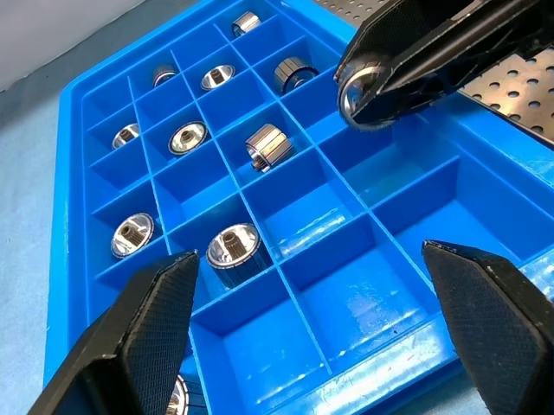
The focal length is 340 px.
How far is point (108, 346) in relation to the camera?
0.200ft

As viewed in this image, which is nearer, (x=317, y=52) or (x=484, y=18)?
(x=484, y=18)

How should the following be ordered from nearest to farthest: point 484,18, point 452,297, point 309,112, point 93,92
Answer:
1. point 452,297
2. point 484,18
3. point 309,112
4. point 93,92

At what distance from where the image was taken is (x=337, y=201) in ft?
0.673

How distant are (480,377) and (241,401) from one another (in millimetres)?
118

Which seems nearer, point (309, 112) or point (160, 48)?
point (309, 112)

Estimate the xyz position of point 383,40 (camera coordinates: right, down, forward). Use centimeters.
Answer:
(5.0, -8.2, 16.3)

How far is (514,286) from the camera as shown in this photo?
7.0 centimetres

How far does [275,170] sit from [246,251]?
49 mm

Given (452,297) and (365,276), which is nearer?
(452,297)

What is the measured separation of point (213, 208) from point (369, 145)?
101 millimetres

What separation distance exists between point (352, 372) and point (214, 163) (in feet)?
0.551

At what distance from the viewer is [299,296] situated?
0.568 feet

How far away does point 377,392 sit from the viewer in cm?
10.5

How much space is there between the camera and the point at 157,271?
0.267ft

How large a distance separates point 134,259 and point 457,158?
0.178 m

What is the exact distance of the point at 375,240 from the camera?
0.577 feet

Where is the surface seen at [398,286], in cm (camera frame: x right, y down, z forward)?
(5.9, 3.7, 16.7)

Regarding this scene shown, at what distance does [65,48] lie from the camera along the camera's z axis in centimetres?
54.9

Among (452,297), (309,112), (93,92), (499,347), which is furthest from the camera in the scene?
(93,92)

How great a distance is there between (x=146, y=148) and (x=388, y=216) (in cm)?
17.7

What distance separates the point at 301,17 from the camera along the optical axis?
10.16 inches

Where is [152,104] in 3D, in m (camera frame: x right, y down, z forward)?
(-0.107, -0.091, 0.289)
